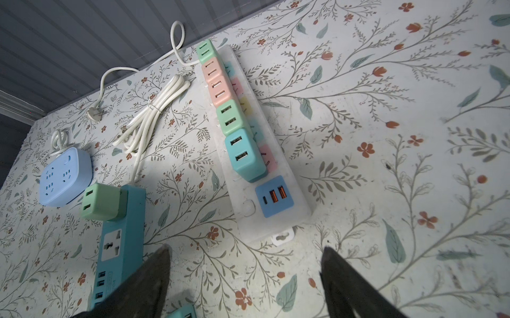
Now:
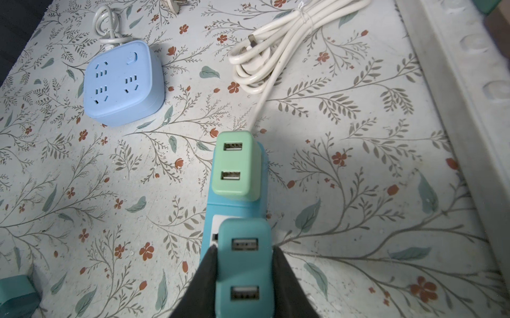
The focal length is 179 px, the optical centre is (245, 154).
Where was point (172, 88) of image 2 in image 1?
[97, 168]
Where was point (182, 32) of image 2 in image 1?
[102, 131]
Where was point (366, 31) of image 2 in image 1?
[191, 100]
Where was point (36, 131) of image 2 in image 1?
[15, 229]
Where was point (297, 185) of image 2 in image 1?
[159, 201]
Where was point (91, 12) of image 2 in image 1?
[50, 135]
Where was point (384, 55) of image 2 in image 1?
[198, 111]
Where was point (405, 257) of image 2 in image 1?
[206, 219]
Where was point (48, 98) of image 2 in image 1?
[23, 203]
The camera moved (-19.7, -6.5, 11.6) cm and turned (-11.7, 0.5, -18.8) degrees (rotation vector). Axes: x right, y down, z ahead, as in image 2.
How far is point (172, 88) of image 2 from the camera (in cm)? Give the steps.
In image 1: (97, 168)
Lens distortion: small
With the camera's turn undone = (97, 168) rotated by (11.7, -0.5, 18.8) degrees = (99, 81)
Shift in x = 99 - 172 = -73 px
Pixels from centre = 99 - 245 = -146 px
Depth = (focal length * move right - pixels from centre * move ahead) / shift = (179 * (-19.7) - (-146) * 11.6) / (-73) = (-3526.3 - (-1693.6)) / (-73) = -1832.7 / (-73) = 25.1 cm
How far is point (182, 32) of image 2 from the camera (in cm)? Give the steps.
In image 1: (102, 131)
Lens distortion: small, but non-square pixels can throw off triangulation
Depth ≈ 27.6 cm
